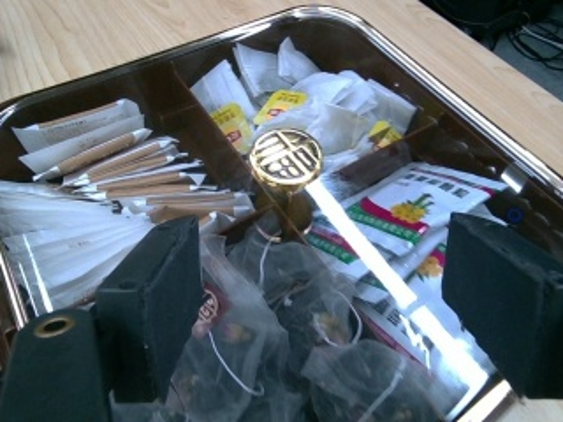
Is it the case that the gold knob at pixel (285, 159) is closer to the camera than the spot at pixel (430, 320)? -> no
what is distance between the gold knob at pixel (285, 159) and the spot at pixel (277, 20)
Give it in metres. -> 0.124
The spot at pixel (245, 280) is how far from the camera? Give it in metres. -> 0.167
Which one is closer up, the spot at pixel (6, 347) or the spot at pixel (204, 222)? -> spot at pixel (6, 347)
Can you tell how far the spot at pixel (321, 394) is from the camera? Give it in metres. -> 0.145
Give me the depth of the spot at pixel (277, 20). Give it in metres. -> 0.269
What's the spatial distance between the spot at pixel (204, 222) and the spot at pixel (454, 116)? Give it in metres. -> 0.160
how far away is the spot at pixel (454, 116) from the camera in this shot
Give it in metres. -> 0.227
